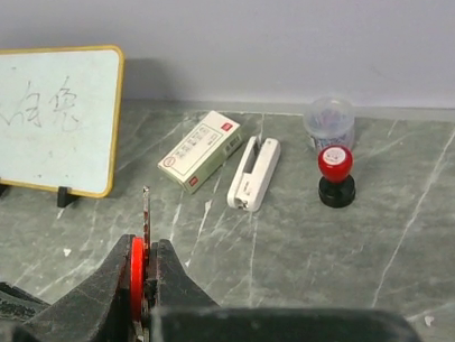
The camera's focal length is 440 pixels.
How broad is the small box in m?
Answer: About 0.060 m
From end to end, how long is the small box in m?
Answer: About 0.113 m
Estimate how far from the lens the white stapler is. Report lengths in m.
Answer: About 0.558 m
